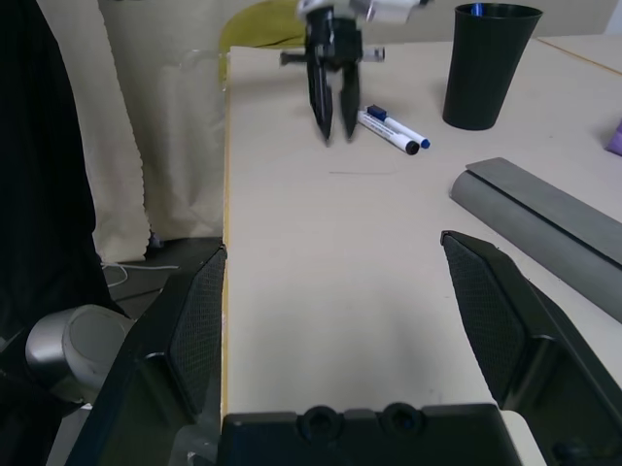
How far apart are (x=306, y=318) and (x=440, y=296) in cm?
8.7

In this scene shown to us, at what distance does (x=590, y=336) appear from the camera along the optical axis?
0.219 metres

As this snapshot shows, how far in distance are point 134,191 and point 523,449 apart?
1163mm

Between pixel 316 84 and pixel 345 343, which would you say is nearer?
pixel 345 343

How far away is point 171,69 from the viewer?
1019mm

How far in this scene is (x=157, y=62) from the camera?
39.51 inches

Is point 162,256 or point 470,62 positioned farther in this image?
point 162,256

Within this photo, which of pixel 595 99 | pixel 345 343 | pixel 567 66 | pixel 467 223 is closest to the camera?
pixel 345 343

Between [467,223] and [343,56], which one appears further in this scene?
[343,56]

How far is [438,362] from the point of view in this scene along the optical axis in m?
0.208

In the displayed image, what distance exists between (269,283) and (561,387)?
0.633ft

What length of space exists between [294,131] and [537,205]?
249mm

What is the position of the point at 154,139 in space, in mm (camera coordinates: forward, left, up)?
(1124, 448, 279)

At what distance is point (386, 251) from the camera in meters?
0.274

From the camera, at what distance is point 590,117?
44.3 centimetres

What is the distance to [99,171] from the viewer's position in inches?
41.96

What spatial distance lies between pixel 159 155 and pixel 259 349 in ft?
3.524

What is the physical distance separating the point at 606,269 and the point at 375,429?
0.246 meters

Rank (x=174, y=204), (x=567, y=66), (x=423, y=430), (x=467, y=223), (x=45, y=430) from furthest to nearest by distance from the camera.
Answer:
(x=174, y=204) > (x=567, y=66) > (x=45, y=430) > (x=467, y=223) > (x=423, y=430)

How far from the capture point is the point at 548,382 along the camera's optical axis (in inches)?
3.08

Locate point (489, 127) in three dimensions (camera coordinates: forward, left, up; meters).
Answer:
(0.421, -0.204, 0.118)

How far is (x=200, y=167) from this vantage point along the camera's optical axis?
1.207m

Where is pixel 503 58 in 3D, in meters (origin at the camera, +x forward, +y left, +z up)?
(0.369, -0.193, 0.171)
